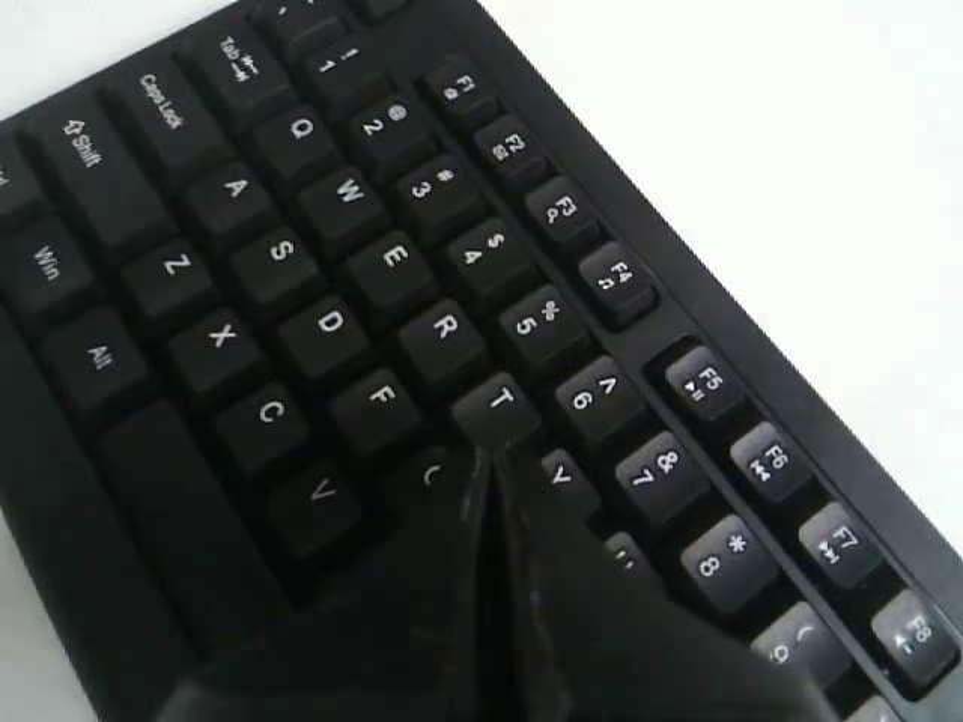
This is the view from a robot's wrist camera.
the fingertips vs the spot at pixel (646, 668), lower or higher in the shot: higher
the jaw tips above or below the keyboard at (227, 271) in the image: below
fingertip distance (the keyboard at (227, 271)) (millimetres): 79
